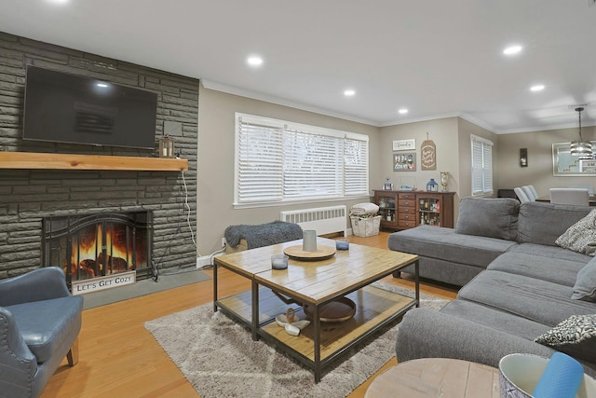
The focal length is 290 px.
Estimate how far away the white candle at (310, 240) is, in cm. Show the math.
Opposite edges: (309, 229), (309, 252)
True span ≈ 19.8 cm
Span in pixels = 252 − 229 = 23 px
Distance = focal length × true span / span in pixels = 290 × 19.8 / 23 = 249.7 cm
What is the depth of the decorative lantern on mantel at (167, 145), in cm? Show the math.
Opposite edges: (166, 135), (166, 158)
True span ≈ 27.3 cm
Span in pixels = 158 − 135 = 23 px
Distance = focal length × true span / span in pixels = 290 × 27.3 / 23 = 344.2 cm
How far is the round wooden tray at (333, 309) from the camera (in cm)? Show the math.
Opposite edges: (306, 316), (356, 305)
True span ≈ 38.5 cm
Span in pixels = √((356 − 306)² + (316 − 305)²) = 51 px
Distance = focal length × true span / span in pixels = 290 × 38.5 / 51 = 218.9 cm
